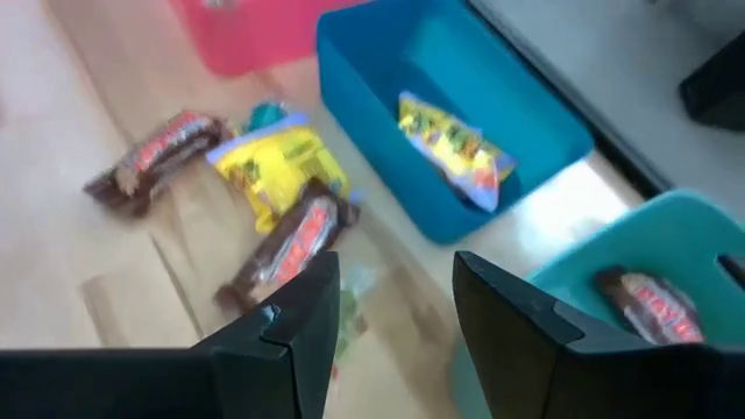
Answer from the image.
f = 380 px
How far must I push the gripper forward so the fingertips line up with the yellow candy packet located at 268,161? Use a full sentence. Answer: Moving straight along its axis, the tool tip reaches the level of the yellow candy packet located at 268,161 after 16.1 cm.
sideways offset the blue bin located at 412,45 vs gripper
Use a full sentence. Answer: Compared with the fingertips, the blue bin located at 412,45 sits off to the side by 2.7 cm right.
Along the gripper's pointing direction, would the blue bin located at 412,45 lie beyond a 19 cm advance? (Y/N) Answer: Y
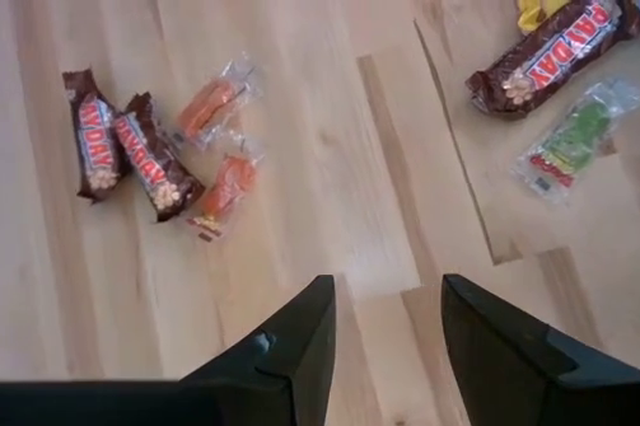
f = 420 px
How far must I push the gripper forward so the fingertips line up with the dark brown candy bar located at 592,24? Use a full sentence. Answer: Moving straight along its axis, the tool tip reaches the level of the dark brown candy bar located at 592,24 after 15.8 cm.
sideways offset the dark brown candy bar located at 592,24 vs gripper
Use a full sentence. Answer: Compared with the fingertips, the dark brown candy bar located at 592,24 sits off to the side by 11.8 cm right.
